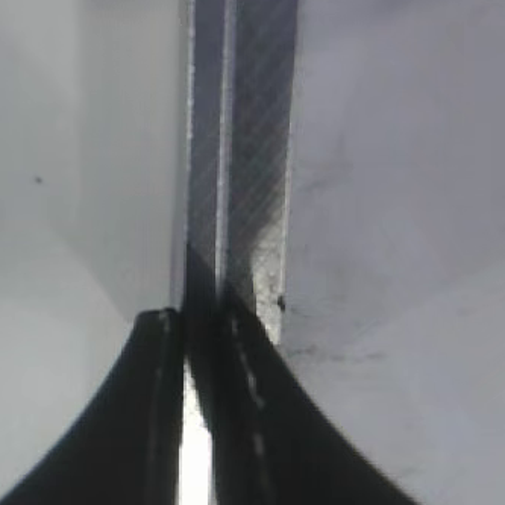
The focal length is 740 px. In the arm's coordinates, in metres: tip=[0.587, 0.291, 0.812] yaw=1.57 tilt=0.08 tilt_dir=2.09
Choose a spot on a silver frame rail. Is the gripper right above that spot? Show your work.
Silver frame rail: at (252, 59)
Where the gripper would land: (197, 363)
Gap right in the image ≈ 0.007 m
Gap up in the image ≈ 0.052 m
Image right, in the arm's axes = (cos(yaw), sin(yaw)) = (cos(1.57), sin(1.57)) = (0.001, 1.000)
Image up, in the arm's axes = (-sin(yaw), cos(yaw)) = (-1.000, 0.001)
Move = gap right · image right + gap up · image up = 0.007 · (0.001, 1.000) + 0.052 · (-1.000, 0.001) = (-0.052, 0.007) m
New position = tip + move = (0.587, 0.291) + (-0.052, 0.007) = (0.535, 0.298) m
Distance to move = √((-0.052)² + 0.007²) = 0.052 m
Lined up (within 0.02 m)? 0.052 ≥ 0.02, so no
